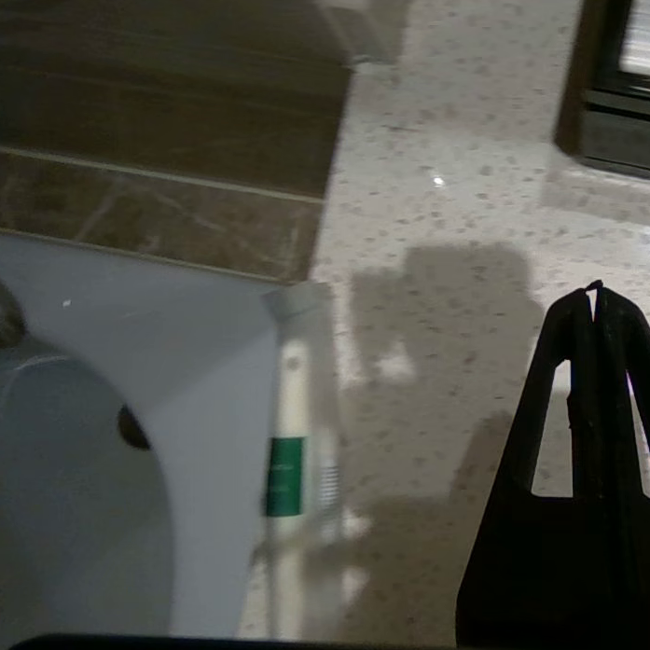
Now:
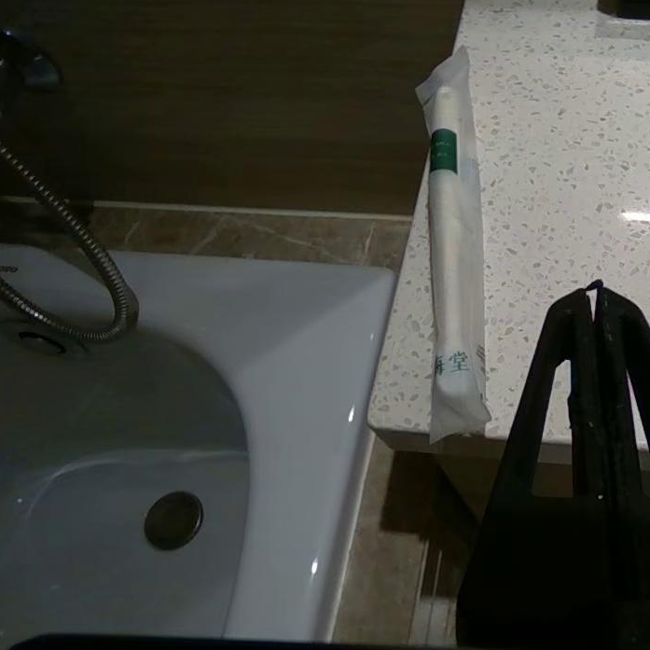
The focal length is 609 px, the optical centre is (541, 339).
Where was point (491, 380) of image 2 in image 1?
out of view
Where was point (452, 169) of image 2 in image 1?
[292, 516]
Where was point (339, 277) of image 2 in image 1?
[255, 298]
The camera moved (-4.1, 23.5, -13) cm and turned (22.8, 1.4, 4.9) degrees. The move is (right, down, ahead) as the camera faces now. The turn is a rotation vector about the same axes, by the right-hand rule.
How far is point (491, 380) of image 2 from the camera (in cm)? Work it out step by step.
In image 1: out of view, so can't triangulate
Depth ≈ 27.7 cm
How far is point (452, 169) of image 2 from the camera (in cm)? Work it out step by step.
In image 1: (292, 516)
Lens distortion: small
With the camera's turn undone = (292, 516) rotated by (-22.8, -1.4, -4.9) degrees = (242, 867)
Disparity in y = 867 − 169 = 698 px
Pixels from centre = 867 − 339 = 528 px
Depth = (focal length × move down − pixels from centre × move ahead) ÷ disparity = (609 × 23.5 − 528 × (-13)) ÷ 698 = (14311.5 − (-6864)) ÷ 698 = 21175.5 ÷ 698 = 30.3 cm
